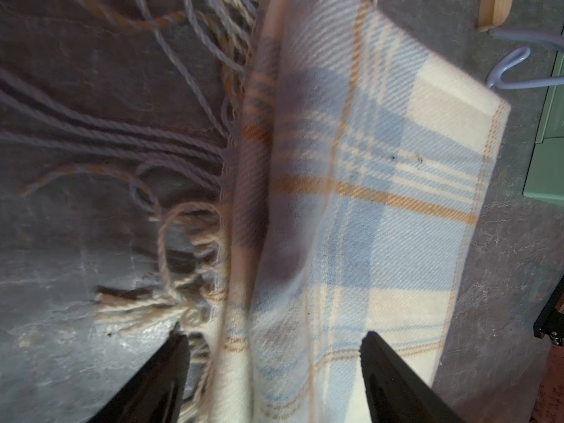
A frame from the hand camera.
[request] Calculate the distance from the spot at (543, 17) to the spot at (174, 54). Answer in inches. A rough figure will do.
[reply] about 16 in
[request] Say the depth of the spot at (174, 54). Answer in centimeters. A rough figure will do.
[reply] about 12 cm
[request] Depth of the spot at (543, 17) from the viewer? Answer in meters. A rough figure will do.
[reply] about 0.28 m
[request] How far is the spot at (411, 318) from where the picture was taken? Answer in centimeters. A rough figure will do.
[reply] about 21 cm
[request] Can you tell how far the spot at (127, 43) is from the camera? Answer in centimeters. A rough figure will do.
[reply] about 11 cm
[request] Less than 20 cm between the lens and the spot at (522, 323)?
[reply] no
